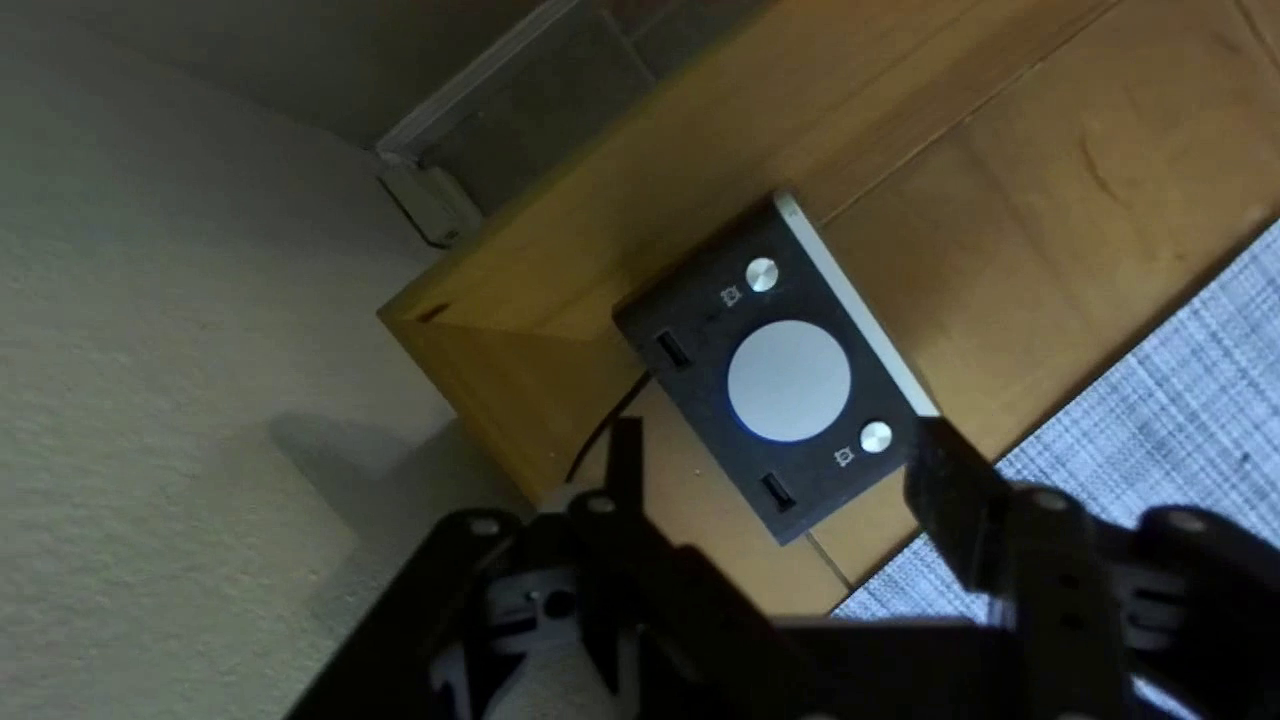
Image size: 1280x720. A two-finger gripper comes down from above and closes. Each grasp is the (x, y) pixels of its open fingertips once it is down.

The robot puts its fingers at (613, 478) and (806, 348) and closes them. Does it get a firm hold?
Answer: No

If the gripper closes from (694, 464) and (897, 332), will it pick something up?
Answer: Yes

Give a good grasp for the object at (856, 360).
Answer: [[668, 437], [875, 290]]

